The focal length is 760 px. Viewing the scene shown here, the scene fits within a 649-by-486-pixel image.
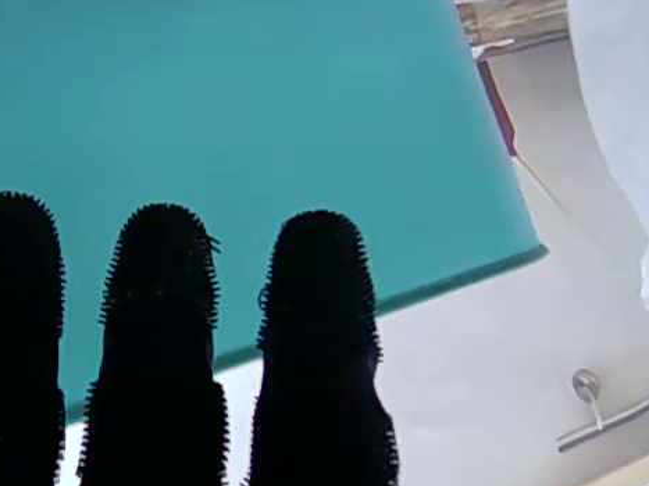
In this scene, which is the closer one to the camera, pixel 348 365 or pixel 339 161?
pixel 348 365

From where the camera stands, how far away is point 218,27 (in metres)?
0.241

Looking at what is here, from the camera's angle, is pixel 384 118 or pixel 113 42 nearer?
pixel 113 42

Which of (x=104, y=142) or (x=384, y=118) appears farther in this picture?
(x=384, y=118)

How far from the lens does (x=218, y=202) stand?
0.227 metres

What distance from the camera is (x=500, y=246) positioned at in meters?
0.285

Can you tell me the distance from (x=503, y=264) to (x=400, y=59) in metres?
0.080

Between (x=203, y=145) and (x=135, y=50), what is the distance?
3.4cm

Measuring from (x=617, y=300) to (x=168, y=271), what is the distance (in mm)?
816

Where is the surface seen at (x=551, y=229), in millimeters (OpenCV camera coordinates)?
(215, -11, 831)

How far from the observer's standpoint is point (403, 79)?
0.924ft

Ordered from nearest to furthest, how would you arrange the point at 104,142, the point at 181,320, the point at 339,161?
the point at 181,320 → the point at 104,142 → the point at 339,161

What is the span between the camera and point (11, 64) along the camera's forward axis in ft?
0.664

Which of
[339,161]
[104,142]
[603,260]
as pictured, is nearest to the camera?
[104,142]

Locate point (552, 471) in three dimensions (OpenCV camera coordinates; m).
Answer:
(0.205, 0.215, 0.771)

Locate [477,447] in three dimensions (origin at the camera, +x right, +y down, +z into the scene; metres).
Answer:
(0.132, 0.187, 0.733)

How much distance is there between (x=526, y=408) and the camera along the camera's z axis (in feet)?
2.529

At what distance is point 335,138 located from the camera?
0.257m

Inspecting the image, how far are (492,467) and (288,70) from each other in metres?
0.572

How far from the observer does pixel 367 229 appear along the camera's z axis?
254mm

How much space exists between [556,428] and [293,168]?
616mm

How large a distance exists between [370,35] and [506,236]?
0.084 metres

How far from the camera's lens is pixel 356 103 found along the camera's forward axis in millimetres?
267
